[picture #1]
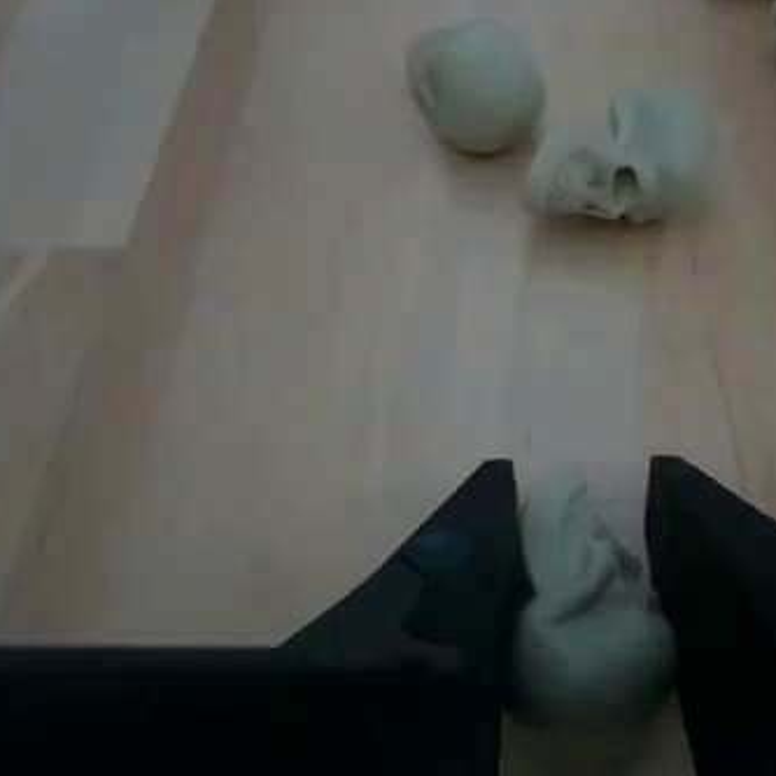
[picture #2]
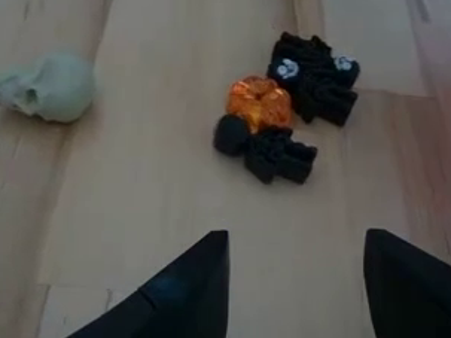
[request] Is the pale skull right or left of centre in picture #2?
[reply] left
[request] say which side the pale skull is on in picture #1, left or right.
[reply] right
